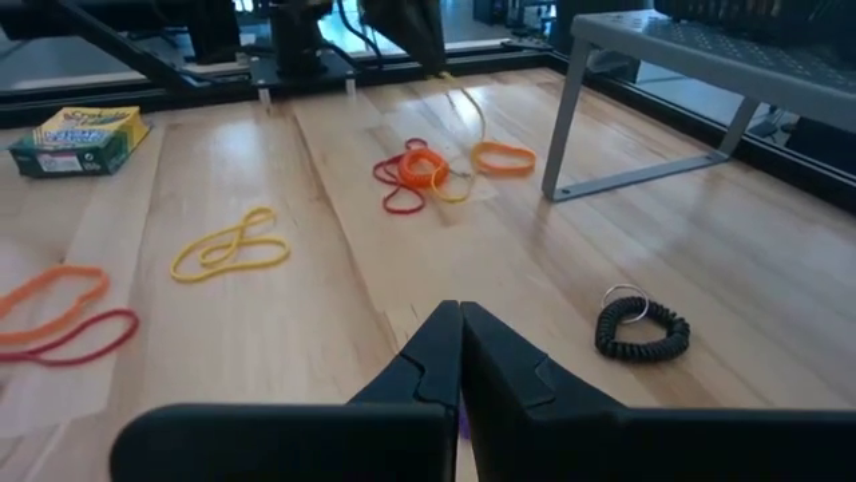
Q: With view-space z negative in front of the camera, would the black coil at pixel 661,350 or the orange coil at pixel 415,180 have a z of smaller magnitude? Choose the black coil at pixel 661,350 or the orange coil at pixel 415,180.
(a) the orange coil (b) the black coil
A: b
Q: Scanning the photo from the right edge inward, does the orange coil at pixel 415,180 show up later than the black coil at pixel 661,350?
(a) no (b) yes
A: b
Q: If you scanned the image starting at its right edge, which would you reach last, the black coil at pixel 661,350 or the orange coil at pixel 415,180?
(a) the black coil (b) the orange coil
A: b
